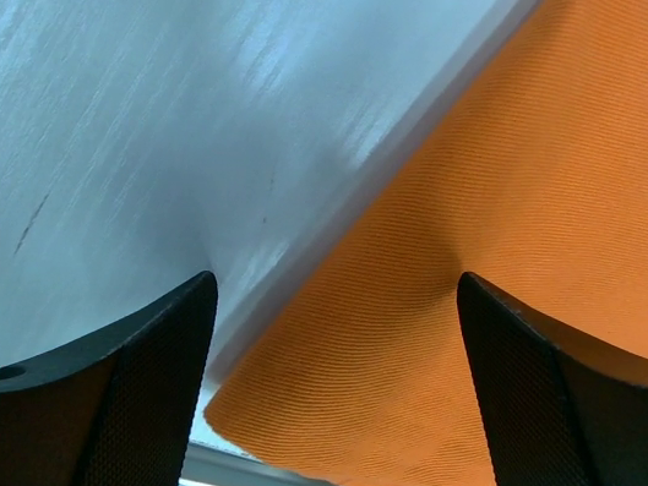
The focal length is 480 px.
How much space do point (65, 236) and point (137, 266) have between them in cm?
2.0

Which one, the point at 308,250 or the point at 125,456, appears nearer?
the point at 125,456

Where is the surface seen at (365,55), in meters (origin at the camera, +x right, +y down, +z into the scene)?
(0.012, -0.052, 0.131)

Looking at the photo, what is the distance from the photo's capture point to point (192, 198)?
0.136 m

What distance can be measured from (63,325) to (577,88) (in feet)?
0.543

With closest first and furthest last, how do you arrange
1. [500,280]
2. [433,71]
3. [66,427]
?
[66,427] < [433,71] < [500,280]

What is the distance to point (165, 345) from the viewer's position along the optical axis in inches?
4.50

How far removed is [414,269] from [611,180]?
73mm

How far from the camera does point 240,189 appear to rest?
13.8 centimetres

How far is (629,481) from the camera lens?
66 millimetres

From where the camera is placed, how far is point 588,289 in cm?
17.0

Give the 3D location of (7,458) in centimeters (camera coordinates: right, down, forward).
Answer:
(-4.0, 2.7, 6.3)

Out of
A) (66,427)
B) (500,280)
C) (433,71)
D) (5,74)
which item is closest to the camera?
(66,427)

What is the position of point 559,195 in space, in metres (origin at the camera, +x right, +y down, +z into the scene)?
(0.076, -0.015, 0.150)

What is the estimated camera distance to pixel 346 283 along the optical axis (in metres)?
0.148

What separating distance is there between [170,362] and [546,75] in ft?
0.419

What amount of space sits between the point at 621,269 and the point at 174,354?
0.155 metres

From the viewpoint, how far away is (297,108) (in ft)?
0.434

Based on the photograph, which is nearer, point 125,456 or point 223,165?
point 125,456

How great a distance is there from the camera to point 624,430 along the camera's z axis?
65mm

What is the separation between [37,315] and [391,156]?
0.111m

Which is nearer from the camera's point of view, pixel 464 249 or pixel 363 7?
pixel 363 7

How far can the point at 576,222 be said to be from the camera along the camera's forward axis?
156mm
